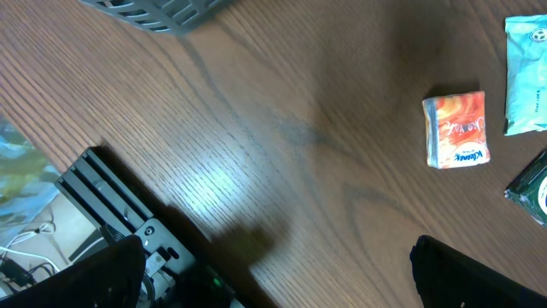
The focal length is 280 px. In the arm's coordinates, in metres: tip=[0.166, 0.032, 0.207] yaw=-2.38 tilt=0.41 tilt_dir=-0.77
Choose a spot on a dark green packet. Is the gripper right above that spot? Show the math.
Dark green packet: at (526, 188)
Spot straight below the gripper: (277, 174)
Gap right in the picture ≈ 0.261 m
Gap up in the picture ≈ -0.009 m
Picture right, in the arm's axes = (cos(yaw), sin(yaw)) = (cos(-2.38), sin(-2.38)) = (-0.724, -0.690)
Picture up, in the arm's axes = (-sin(yaw), cos(yaw)) = (0.690, -0.724)
Move = gap right × picture right + gap up × picture up = 0.261 × (-0.724, -0.690) + (-0.009) × (0.690, -0.724) = (-0.195, -0.174) m
Goal = tip + move = (0.166, 0.032) + (-0.195, -0.174) = (-0.029, -0.142) m
Length of the move = √((-0.195)² + (-0.174)²) = 0.261 m
Lined up (within 0.02 m)? 0.261 ≥ 0.02, so no
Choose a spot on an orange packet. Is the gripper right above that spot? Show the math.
Orange packet: at (455, 112)
Spot straight below the gripper: (277, 174)
Gap right in the picture ≈ 0.173 m
Gap up in the picture ≈ 0.068 m
Picture right, in the arm's axes = (cos(yaw), sin(yaw)) = (cos(-2.38), sin(-2.38)) = (-0.724, -0.690)
Picture up, in the arm's axes = (-sin(yaw), cos(yaw)) = (0.690, -0.724)
Move = gap right × picture right + gap up × picture up = 0.173 × (-0.724, -0.690) + 0.068 × (0.690, -0.724) = (-0.078, -0.169) m
Goal = tip + move = (0.166, 0.032) + (-0.078, -0.169) = (0.088, -0.137) m
Length of the move = √((-0.078)² + (-0.169)²) = 0.186 m
Lined up (within 0.02 m)? 0.186 ≥ 0.02, so no
